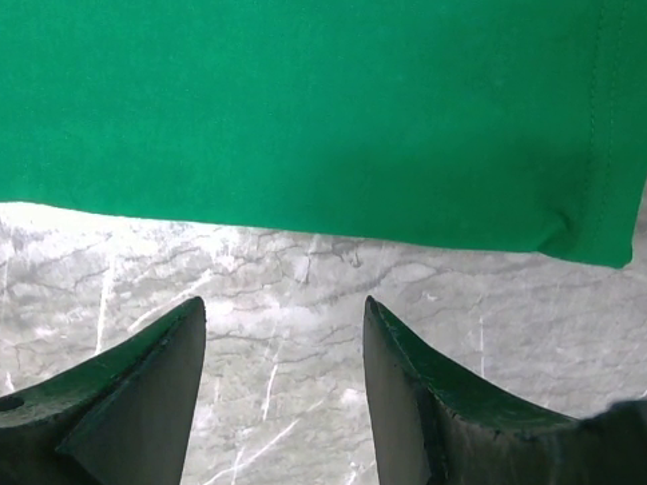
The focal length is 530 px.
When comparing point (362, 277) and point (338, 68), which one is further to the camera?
point (362, 277)

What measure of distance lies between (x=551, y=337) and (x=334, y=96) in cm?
12.9

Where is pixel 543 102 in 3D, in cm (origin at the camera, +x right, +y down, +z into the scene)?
(7.3, -4.6, 17.6)

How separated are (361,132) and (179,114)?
63 millimetres

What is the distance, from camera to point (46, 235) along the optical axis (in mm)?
200

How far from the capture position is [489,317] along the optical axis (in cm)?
21.1

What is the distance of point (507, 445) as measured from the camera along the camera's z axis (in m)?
0.044

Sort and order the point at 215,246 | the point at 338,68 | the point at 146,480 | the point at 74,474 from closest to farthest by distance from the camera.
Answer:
1. the point at 74,474
2. the point at 146,480
3. the point at 338,68
4. the point at 215,246

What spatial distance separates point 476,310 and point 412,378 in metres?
0.130

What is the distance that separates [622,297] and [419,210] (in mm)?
89

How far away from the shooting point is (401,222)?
0.194 meters

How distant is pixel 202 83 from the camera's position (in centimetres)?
17.6

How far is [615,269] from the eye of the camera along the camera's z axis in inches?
7.95

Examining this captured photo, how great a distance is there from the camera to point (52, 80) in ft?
0.575

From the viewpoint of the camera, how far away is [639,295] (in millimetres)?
207

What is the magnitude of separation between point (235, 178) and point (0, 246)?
101mm

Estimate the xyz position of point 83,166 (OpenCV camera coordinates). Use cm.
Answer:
(-8.7, -2.8, 18.7)

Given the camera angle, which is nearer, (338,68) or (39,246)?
(338,68)

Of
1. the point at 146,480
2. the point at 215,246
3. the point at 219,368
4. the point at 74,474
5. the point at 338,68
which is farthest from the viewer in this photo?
the point at 219,368

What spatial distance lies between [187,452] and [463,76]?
19.9 cm

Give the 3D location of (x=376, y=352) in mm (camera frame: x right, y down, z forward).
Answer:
(12, 25, 120)

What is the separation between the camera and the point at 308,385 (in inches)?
8.87
